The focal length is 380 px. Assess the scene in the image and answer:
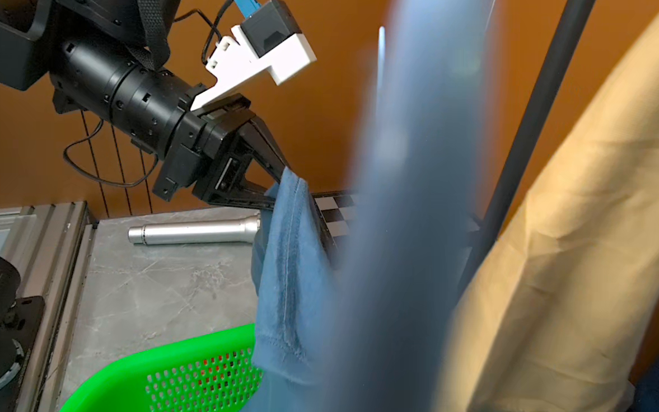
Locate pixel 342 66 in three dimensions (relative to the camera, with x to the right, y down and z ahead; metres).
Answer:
(0.026, -0.243, 0.699)

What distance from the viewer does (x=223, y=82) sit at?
0.266 meters

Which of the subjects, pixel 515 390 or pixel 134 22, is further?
pixel 134 22

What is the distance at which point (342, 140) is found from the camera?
785 mm

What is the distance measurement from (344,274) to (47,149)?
0.720m

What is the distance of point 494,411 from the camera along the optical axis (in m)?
0.175

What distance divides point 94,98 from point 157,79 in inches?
1.73

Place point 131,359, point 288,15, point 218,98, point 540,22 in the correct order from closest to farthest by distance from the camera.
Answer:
1. point 288,15
2. point 218,98
3. point 131,359
4. point 540,22

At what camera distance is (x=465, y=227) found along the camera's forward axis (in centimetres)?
8.5

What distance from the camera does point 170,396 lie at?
0.390 metres

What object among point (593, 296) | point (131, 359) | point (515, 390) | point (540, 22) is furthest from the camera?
point (540, 22)

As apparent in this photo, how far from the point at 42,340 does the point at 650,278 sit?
60.2 centimetres

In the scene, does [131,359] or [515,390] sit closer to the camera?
[515,390]

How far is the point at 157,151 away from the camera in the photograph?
0.283 m

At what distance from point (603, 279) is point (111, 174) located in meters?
0.738

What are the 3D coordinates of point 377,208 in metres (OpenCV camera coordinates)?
(0.011, 0.000, 0.085)

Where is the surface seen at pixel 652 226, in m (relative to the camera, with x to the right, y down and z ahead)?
(0.108, 0.007, 0.121)

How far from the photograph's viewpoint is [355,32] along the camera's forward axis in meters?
0.671

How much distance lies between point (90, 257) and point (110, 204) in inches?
5.48

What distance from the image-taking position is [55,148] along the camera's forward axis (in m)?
0.633

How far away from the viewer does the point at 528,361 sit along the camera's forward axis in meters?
0.158

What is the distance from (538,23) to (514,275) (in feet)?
2.074

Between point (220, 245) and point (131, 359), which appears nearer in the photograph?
point (131, 359)
